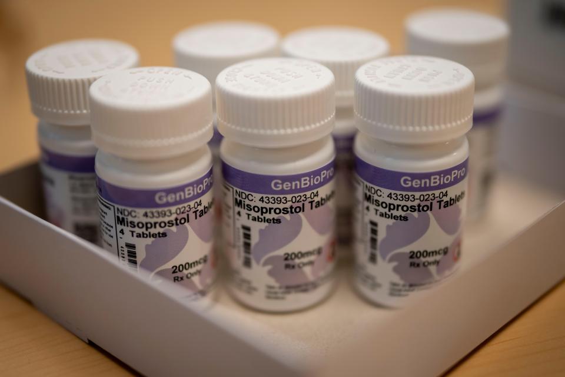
Based on the photo, the length of the pill bottle near (277, 181) is estimated at 7.9 cm.
Seen from the camera, the pill bottle near (277, 181) lies at a depth of 33.7 cm.
The pill bottle near (277, 181) has a width of 3.4 cm.
To grasp the white child-resistant cap near (151, 112), the gripper must open about 3.6 cm.
